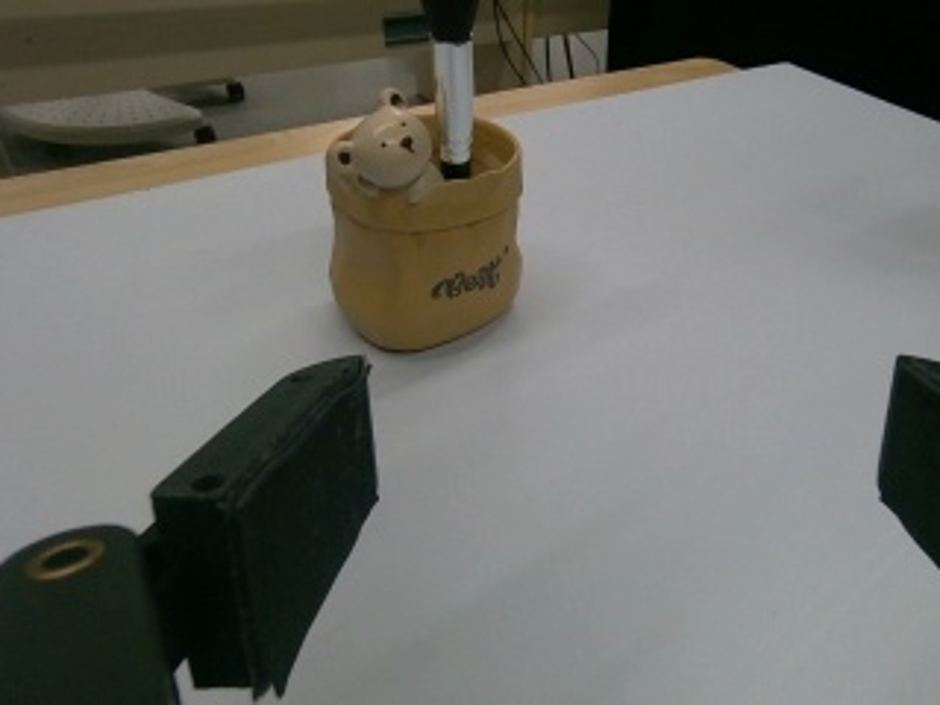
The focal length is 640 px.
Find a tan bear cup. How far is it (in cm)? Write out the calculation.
Position in the image: (424, 271)
Opposite edges: (336, 221), (515, 221)
Apparent size = 515 - 336 = 179 px
Actual size ~ 7.2 cm
Distance from the camera = focal length * actual size / apparent size = 640 * 7.2 / 179 = 25.7 cm
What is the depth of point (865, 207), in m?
0.426
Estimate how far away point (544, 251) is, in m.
0.352
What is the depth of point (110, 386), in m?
0.251
